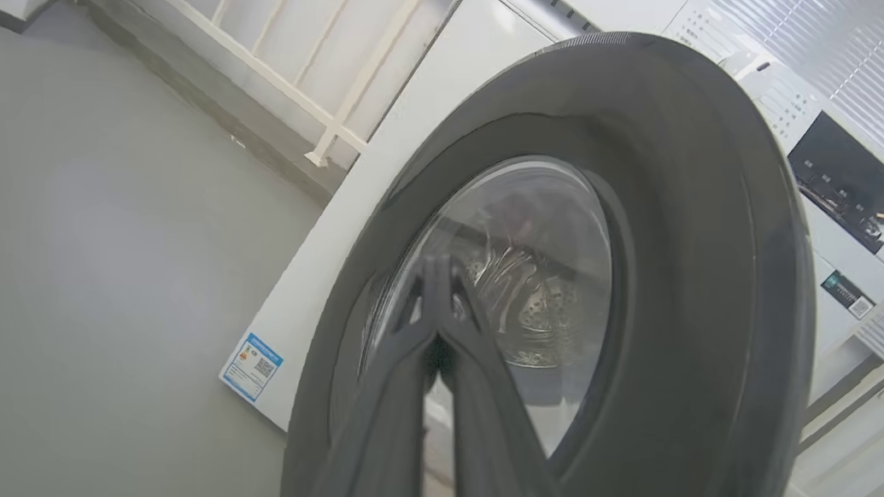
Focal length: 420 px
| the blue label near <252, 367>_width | 7.2 cm. |
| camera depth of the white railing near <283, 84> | 157.8 cm. |
